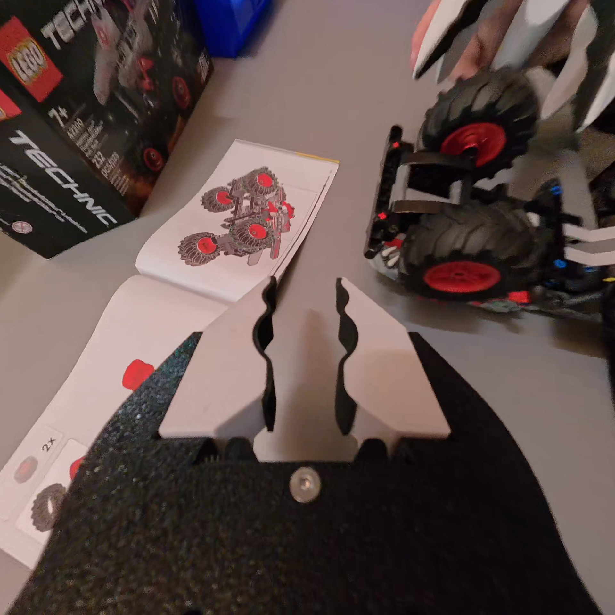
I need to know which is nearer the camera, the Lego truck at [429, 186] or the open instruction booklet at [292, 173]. the Lego truck
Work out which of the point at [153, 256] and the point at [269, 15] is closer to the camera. the point at [153, 256]
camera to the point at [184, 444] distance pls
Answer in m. around 0.06 meters
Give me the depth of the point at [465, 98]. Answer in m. around 0.14 meters
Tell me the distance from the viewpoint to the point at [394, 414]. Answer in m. around 0.07 meters
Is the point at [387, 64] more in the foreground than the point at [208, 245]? no
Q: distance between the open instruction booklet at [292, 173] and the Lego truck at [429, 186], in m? around 0.16 meters
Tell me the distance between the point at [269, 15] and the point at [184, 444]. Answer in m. around 0.60 meters
